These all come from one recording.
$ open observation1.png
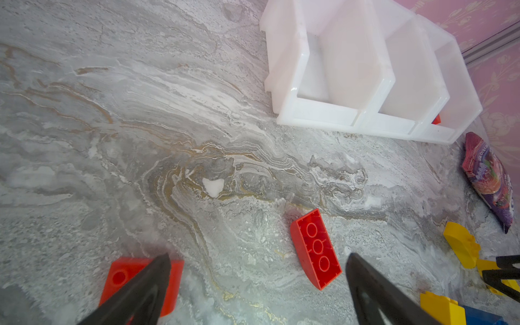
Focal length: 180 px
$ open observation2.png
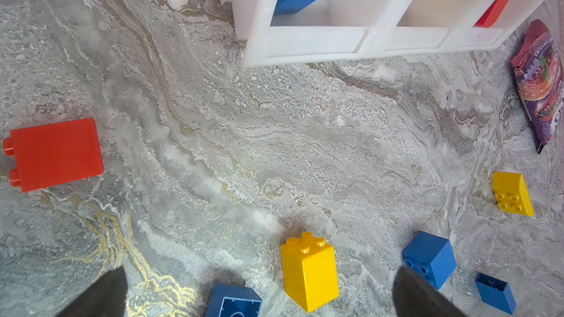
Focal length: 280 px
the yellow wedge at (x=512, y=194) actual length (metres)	0.057
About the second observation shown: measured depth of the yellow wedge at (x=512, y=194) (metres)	0.381
